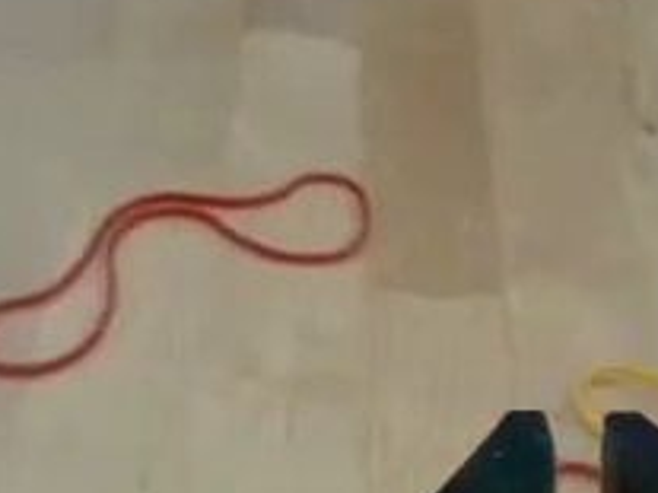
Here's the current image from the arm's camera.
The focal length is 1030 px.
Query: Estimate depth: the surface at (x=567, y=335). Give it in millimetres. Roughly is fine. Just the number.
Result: 321
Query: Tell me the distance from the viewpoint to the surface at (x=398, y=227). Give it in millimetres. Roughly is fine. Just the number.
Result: 349
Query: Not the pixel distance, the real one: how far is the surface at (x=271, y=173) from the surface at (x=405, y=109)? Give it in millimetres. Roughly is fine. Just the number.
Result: 60
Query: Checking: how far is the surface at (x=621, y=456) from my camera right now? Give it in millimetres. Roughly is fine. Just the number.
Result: 91
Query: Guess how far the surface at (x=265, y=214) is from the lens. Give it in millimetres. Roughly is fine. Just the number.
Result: 351
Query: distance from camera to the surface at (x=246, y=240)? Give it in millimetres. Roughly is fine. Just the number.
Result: 343
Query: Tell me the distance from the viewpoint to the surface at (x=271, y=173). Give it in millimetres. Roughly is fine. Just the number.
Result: 364
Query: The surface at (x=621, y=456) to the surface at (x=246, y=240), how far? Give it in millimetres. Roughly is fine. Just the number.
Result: 259
